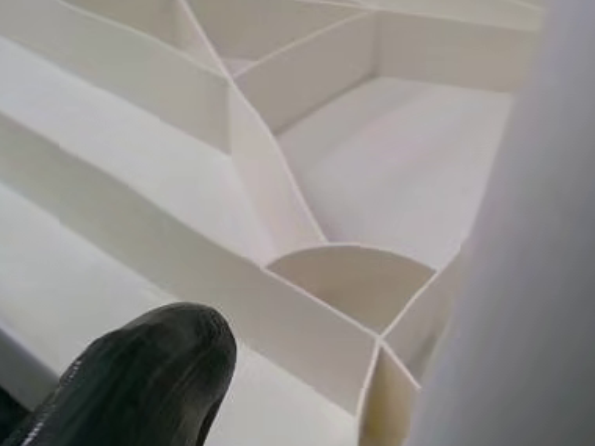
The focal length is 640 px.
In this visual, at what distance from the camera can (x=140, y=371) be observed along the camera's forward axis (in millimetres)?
72

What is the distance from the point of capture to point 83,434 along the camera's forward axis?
6.3 centimetres

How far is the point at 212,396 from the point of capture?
8.4 cm

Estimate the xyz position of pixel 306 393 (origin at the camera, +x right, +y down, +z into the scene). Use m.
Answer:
(0.002, 0.035, 0.130)

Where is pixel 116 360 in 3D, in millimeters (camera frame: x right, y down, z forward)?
(-20, 16, 74)

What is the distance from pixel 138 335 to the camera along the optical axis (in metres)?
0.083

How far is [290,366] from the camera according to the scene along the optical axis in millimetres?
133

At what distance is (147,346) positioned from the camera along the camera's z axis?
78 millimetres

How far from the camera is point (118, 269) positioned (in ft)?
0.525

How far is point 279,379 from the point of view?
0.133m

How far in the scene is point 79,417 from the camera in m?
0.065
